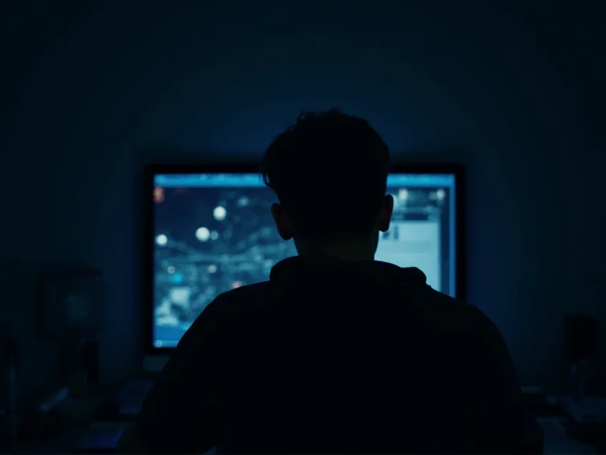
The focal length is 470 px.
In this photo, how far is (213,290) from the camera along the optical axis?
168 cm

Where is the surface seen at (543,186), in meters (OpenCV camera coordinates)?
(0.92, -0.16, 1.81)

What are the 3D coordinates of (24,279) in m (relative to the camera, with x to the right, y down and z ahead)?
(-1.09, 0.20, 1.84)

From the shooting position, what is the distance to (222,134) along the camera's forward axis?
5.98 feet

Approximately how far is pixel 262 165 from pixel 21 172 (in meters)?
1.32

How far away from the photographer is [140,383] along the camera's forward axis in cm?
174

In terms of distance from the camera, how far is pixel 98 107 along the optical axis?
1.83 metres

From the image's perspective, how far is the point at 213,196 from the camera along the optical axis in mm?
1675

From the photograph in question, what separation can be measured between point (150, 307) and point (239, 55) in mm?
1007

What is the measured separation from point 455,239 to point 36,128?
1.64 m

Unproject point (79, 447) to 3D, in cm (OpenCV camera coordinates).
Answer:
(-61, 60, 129)

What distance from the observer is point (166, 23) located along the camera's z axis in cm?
182

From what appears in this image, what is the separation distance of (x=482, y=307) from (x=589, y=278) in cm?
42

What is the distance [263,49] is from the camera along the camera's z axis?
1817 millimetres

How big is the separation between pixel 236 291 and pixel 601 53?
5.85 feet

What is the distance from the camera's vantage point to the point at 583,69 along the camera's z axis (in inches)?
71.2

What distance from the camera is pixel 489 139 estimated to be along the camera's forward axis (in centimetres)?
181

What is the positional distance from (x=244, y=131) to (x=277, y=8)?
1.60 ft
